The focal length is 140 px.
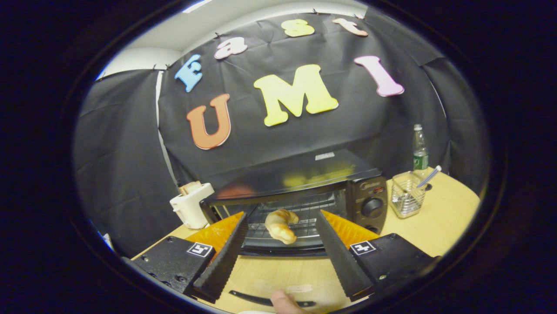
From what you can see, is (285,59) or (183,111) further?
(183,111)

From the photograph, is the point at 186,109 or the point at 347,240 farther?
the point at 186,109

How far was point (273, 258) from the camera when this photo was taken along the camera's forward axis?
0.867 feet

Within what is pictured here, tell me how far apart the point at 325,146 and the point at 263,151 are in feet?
0.945

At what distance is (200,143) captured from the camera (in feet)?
2.339

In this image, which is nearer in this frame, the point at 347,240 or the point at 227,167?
the point at 347,240

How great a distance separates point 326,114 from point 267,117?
0.275 metres

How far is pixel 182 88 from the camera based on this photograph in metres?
0.679

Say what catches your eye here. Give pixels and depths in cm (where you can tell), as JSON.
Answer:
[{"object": "plastic bottle", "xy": [420, 150]}, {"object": "wire basket", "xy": [406, 200]}, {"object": "black electric oven", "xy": [305, 182], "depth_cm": 23.1}, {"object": "golden croissant", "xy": [280, 225]}]

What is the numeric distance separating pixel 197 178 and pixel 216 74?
742 millimetres

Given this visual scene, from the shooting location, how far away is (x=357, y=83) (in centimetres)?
49.4

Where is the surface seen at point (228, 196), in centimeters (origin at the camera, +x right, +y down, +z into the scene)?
(-9.8, 7.9, 24.7)

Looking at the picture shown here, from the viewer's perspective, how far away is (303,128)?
0.606 m

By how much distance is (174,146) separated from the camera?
73.9 cm

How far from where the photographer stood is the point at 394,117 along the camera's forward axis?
46.8 centimetres

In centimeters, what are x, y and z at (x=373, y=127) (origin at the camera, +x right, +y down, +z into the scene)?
(43.0, -17.2, 51.6)

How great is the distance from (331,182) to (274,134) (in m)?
0.482

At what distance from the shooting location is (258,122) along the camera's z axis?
641 millimetres
